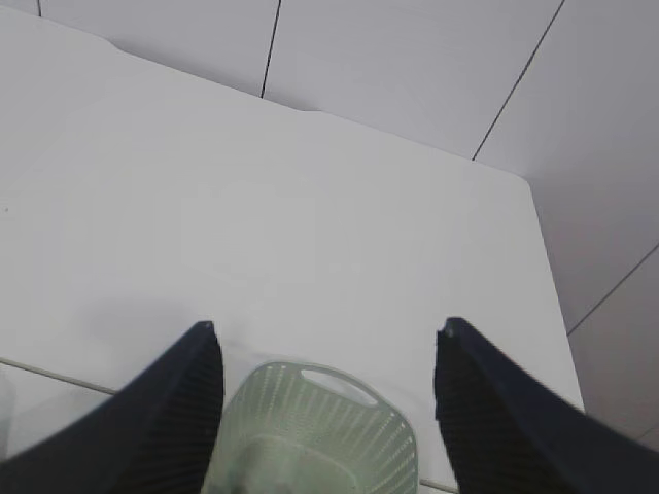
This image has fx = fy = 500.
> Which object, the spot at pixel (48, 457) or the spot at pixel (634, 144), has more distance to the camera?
The spot at pixel (634, 144)
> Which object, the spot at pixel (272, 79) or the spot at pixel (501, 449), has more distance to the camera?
The spot at pixel (272, 79)
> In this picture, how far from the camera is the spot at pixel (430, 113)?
0.872 meters
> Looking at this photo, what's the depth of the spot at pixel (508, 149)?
0.893 meters
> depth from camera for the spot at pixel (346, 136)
0.871 meters
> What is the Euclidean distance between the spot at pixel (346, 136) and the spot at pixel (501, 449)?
0.813 meters
